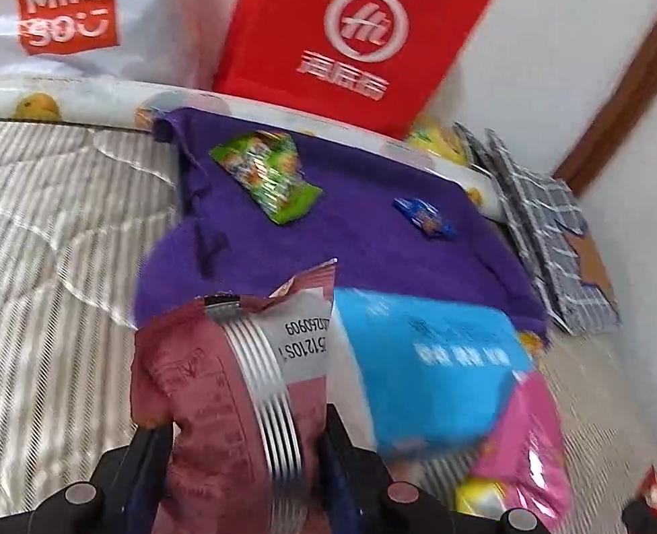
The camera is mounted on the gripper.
Between the surface at (x=202, y=386) and the surface at (x=393, y=141), the distance is 41 cm.
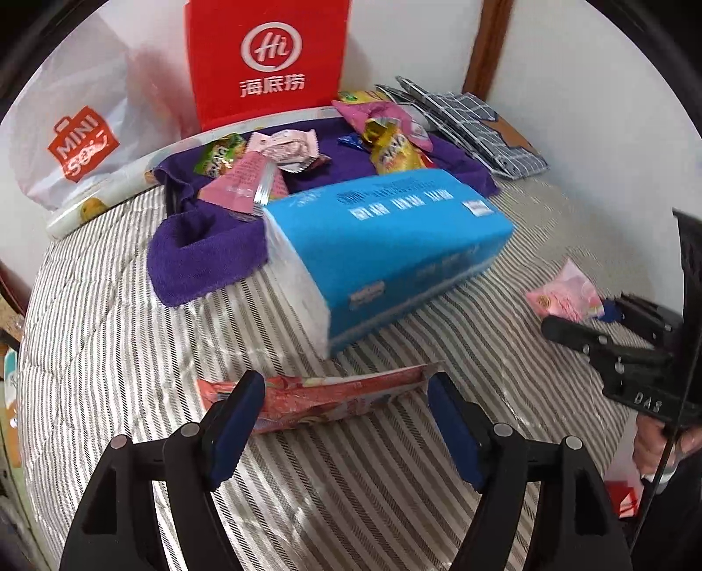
Between the surface at (x=438, y=454) and the surface at (x=434, y=280), the distance is 10 cm.
